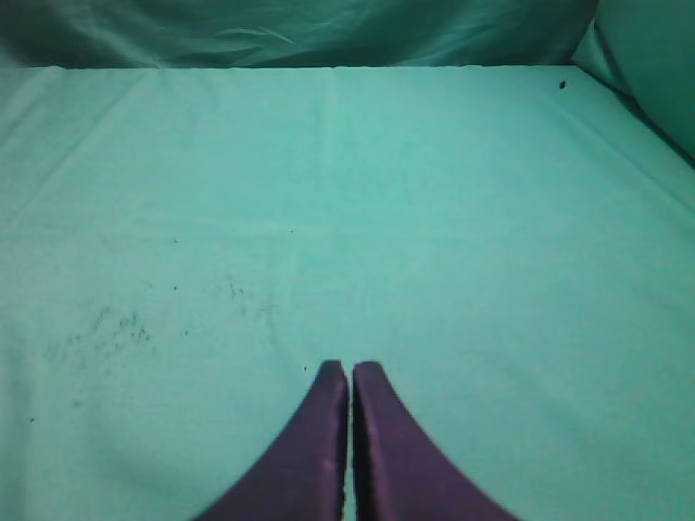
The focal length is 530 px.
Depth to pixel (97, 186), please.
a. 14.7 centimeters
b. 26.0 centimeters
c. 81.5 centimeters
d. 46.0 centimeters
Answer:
d. 46.0 centimeters
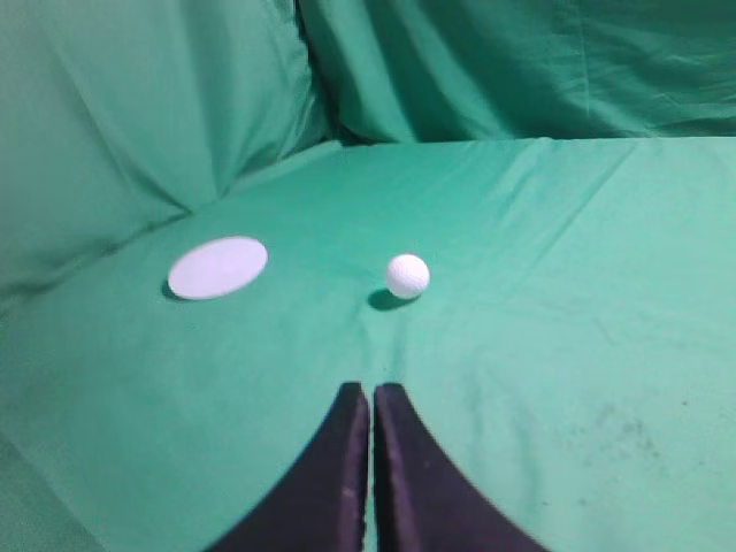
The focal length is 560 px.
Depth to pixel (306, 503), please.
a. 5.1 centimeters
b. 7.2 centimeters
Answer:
b. 7.2 centimeters
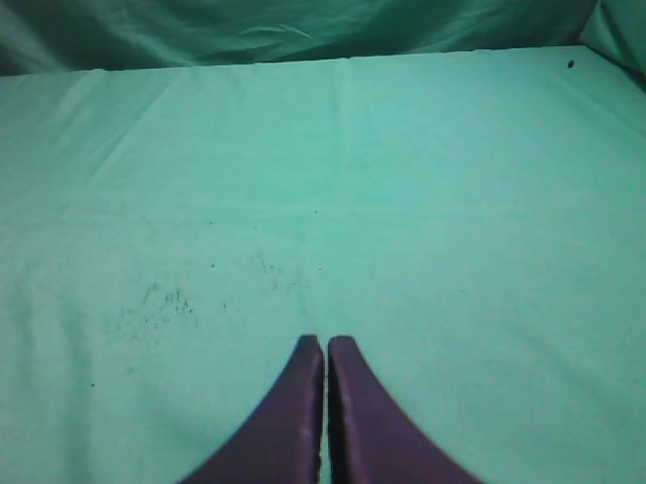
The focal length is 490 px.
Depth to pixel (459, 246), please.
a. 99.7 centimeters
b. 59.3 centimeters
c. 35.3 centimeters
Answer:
c. 35.3 centimeters
